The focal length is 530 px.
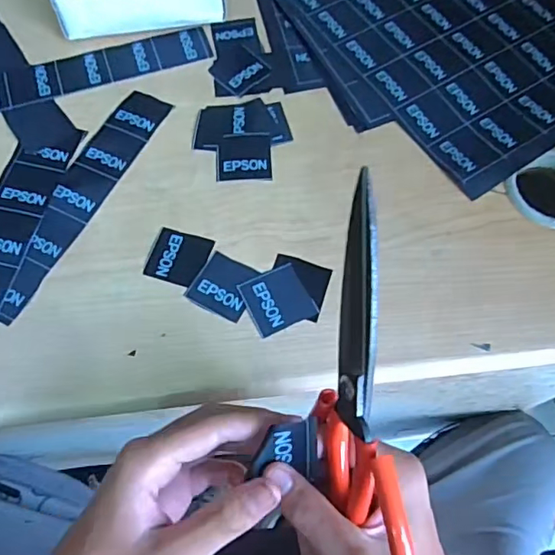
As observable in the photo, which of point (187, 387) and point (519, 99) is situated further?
point (519, 99)

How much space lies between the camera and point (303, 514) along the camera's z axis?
246 millimetres

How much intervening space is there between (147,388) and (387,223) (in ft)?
0.64

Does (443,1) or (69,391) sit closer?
(69,391)

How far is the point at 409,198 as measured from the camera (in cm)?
38.1

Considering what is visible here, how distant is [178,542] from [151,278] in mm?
170

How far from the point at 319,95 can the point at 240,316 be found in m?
0.19

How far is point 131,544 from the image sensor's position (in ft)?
0.78

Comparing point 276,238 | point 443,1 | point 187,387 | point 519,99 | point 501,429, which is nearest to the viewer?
point 187,387

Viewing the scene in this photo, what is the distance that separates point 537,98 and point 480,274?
0.541 feet

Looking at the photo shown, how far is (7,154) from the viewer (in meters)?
0.40

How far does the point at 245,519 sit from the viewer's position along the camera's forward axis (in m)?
0.24

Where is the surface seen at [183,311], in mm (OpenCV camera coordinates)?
(-61, 22, 346)

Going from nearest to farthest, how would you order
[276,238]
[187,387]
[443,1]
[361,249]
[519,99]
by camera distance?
[361,249], [187,387], [276,238], [519,99], [443,1]

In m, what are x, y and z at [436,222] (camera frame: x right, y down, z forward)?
(0.111, -0.038, 0.372)

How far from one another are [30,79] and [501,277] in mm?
389

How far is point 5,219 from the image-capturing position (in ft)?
1.22

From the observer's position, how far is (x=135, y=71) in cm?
43.4

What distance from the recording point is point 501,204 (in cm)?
38.0

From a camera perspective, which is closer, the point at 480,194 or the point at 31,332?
the point at 31,332

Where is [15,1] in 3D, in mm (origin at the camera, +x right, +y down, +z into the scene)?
(-226, -238, 459)

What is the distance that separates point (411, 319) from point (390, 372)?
0.04 metres

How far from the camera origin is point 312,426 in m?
0.26
